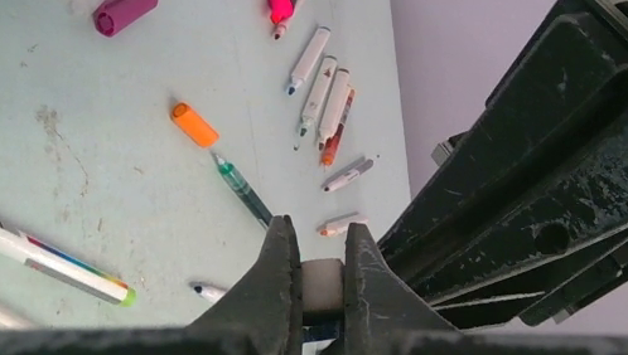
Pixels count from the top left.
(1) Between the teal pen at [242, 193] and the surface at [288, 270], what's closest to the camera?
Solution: The surface at [288, 270] is nearer the lens.
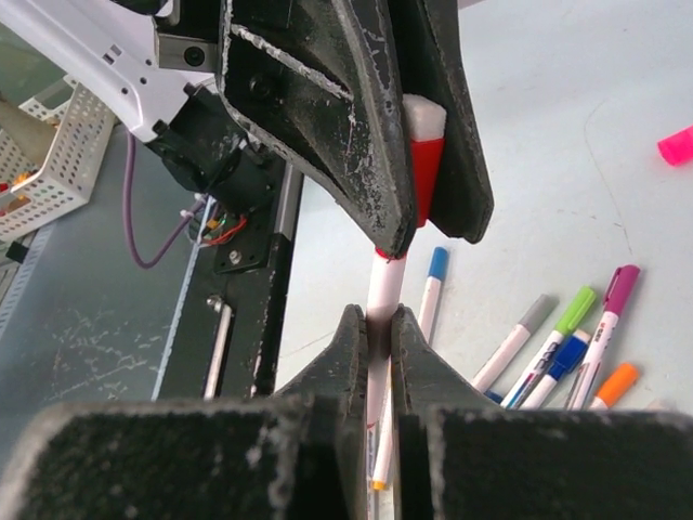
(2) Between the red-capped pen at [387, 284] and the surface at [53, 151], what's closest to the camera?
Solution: The red-capped pen at [387, 284] is nearer the lens.
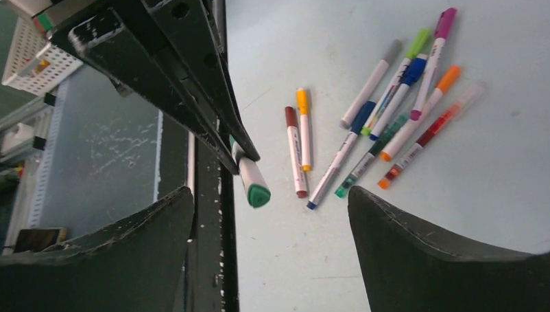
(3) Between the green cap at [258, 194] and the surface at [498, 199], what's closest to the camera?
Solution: The green cap at [258, 194] is nearer the lens.
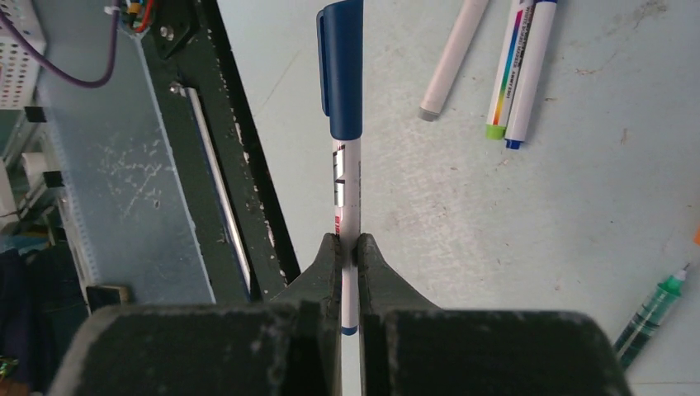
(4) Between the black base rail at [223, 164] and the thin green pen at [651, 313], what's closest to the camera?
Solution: The thin green pen is nearer the lens.
